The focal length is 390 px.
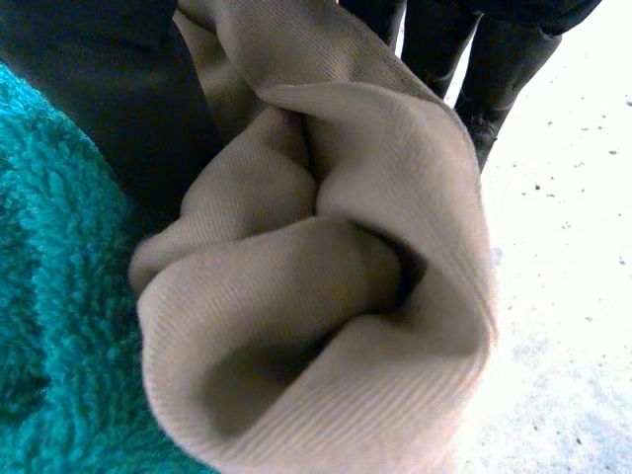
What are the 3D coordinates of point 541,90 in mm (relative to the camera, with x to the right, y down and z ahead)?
(316, -198, 533)

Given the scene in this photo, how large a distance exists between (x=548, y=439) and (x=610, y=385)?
0.332 feet

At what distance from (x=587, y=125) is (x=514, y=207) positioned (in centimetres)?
14.9

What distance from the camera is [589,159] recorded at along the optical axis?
51.2cm

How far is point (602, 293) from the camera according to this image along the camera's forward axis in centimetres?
48.7

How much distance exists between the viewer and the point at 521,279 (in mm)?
501

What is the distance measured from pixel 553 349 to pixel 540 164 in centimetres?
24.1

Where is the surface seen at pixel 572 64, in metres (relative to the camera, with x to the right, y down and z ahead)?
(0.359, -0.234, 0.533)

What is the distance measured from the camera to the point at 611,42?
1.744 feet

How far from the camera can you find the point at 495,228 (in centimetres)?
51.4

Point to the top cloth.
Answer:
(327,276)

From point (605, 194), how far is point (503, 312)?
0.677ft

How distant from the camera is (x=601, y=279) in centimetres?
49.0

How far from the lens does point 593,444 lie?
0.465 metres

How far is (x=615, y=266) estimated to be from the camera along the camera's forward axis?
1.608ft
